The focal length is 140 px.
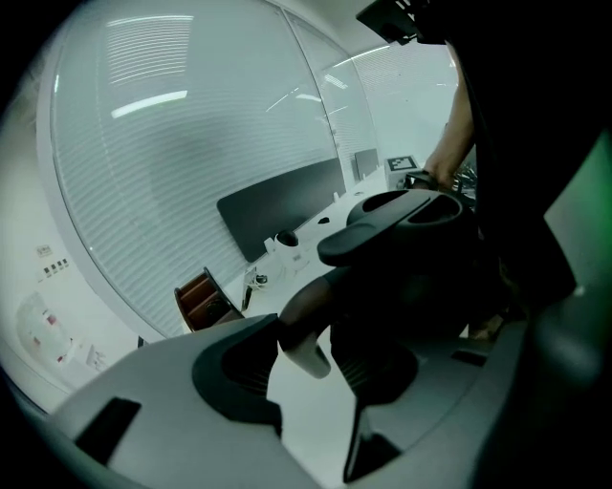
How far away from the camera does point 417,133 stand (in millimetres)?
1116

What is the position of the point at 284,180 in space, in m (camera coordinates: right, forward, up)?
(-0.083, 0.533, 0.249)

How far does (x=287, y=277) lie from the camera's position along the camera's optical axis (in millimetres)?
399

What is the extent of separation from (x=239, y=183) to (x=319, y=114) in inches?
26.39

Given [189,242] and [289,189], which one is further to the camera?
[289,189]

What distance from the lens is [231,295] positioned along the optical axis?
1.324 feet

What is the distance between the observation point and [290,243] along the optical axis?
1.278 feet

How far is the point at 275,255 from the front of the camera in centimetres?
51.1

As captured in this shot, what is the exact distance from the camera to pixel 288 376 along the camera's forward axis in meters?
0.20

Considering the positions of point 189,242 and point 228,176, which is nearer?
point 189,242

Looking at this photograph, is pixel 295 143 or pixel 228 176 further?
pixel 295 143

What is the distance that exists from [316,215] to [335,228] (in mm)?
199

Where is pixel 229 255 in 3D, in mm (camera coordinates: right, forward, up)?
(-265, 464, -38)

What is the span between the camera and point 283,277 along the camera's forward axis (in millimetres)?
405

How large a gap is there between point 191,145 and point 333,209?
650mm

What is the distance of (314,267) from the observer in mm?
399

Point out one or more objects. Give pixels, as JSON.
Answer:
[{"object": "kettle", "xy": [410, 277]}]

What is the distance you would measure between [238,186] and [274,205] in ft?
0.48
